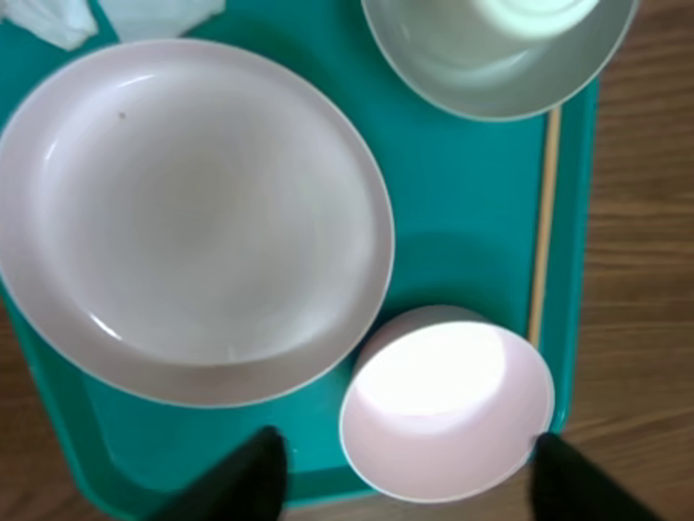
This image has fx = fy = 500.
- If the photo were rotated a quarter turn counterclockwise, would the teal tray near (142, 443) end up nearer the bottom or top?
- Bottom.
- If the robot shifts sideways to the camera's left, does it go away from or toward the large white plate near (190, 214)?
- Toward.
